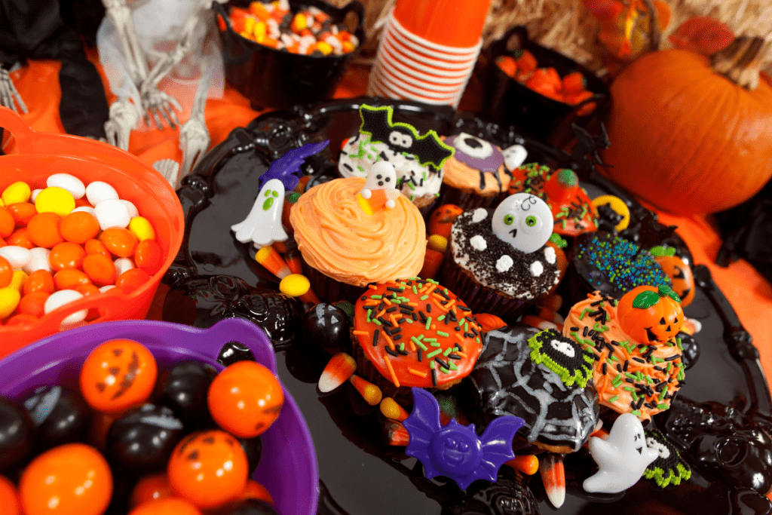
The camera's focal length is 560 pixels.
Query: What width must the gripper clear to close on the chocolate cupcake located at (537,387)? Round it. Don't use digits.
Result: Three inches
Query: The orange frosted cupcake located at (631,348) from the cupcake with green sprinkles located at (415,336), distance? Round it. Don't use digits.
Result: Five inches
